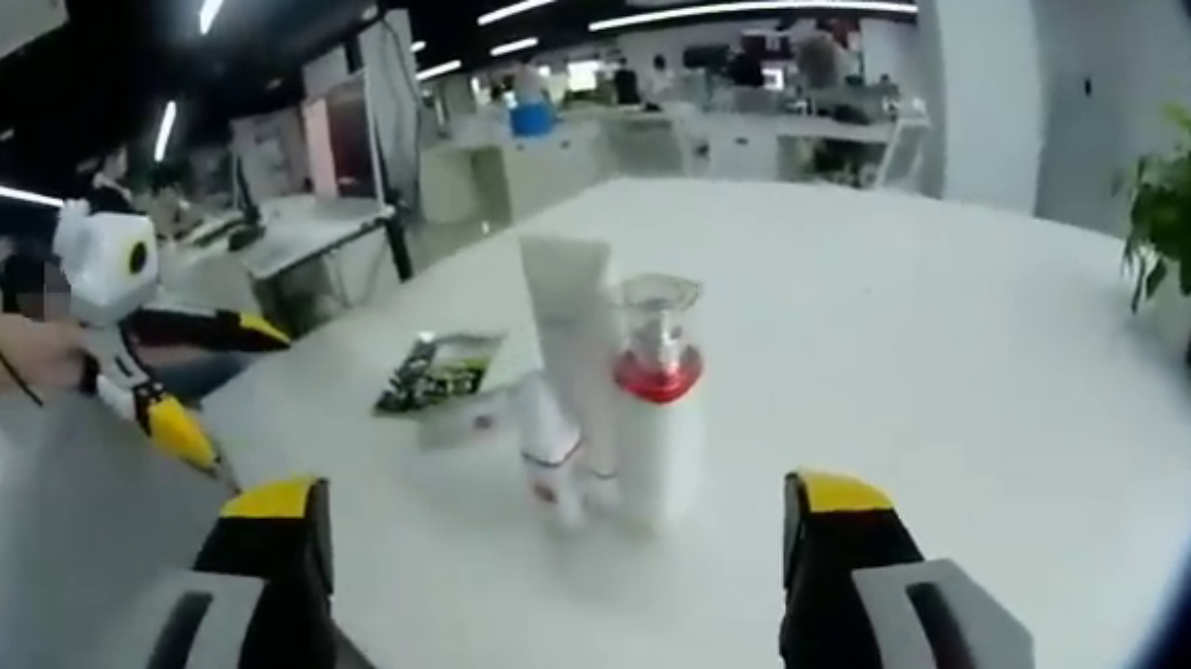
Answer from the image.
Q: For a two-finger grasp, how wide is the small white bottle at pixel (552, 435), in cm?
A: Just about 3.4 cm.
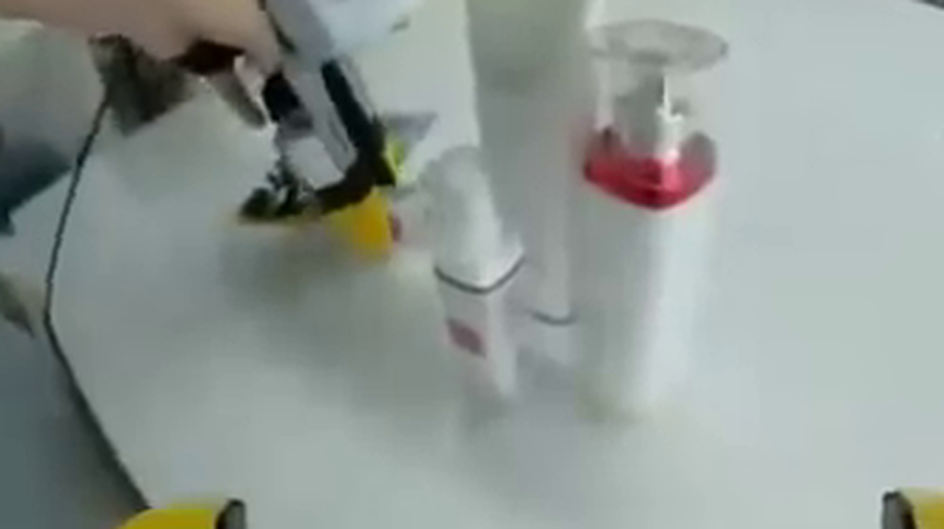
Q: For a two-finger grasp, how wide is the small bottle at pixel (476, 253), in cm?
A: Just about 3.3 cm.
